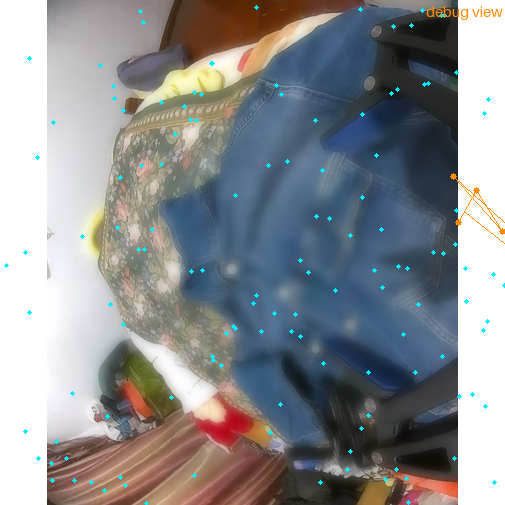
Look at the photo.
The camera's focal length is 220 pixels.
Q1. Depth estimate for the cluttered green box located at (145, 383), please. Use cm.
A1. 126.1 cm

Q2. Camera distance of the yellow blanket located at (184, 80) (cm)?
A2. 32.4 cm

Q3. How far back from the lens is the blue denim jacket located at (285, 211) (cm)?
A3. 25.8 cm

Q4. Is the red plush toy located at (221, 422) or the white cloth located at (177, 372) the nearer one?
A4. The red plush toy

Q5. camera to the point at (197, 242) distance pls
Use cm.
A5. 33.3 cm

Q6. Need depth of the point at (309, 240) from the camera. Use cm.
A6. 24.7 cm

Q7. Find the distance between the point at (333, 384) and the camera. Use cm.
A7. 28.0 cm

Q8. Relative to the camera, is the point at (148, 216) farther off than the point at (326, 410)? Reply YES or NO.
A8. YES

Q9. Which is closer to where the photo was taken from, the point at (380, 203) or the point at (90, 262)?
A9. The point at (380, 203)

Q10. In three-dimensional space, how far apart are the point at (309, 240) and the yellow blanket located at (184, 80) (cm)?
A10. 39.2 cm

